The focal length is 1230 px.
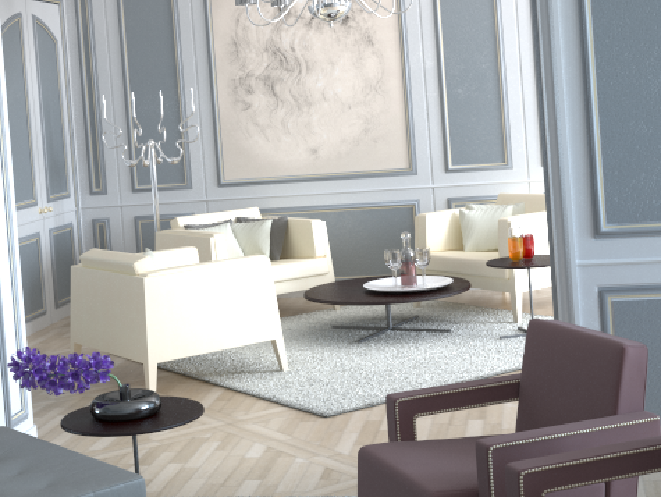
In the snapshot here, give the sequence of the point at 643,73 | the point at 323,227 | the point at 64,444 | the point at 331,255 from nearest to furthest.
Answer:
the point at 643,73
the point at 64,444
the point at 323,227
the point at 331,255

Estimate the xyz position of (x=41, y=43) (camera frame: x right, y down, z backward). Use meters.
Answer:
(-1.82, -1.28, -7.61)

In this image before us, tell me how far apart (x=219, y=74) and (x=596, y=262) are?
169 inches

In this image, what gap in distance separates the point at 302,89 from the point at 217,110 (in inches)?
22.6

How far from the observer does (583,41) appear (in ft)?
13.0

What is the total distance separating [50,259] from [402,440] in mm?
4778

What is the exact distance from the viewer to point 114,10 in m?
7.95

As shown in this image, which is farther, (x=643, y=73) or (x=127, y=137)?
(x=127, y=137)

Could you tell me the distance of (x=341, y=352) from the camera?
6.13 metres

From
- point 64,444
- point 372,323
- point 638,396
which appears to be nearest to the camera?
point 638,396

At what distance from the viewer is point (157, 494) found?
13.5ft

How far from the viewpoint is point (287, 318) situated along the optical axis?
7.21 metres

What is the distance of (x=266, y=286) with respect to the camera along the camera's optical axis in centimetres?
575

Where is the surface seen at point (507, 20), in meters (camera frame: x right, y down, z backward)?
(1.09, -1.40, -7.56)

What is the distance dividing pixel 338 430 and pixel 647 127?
165 cm

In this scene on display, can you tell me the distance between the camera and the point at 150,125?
802 cm

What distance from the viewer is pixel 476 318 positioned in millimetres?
6804

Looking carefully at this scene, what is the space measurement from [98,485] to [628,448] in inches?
48.9

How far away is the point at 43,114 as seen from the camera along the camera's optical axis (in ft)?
25.0

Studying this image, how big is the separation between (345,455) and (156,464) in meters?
0.68

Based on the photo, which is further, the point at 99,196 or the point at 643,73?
the point at 99,196

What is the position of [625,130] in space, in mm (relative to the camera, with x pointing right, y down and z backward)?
(945, -382, -4001)

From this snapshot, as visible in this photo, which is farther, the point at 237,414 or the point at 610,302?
the point at 237,414
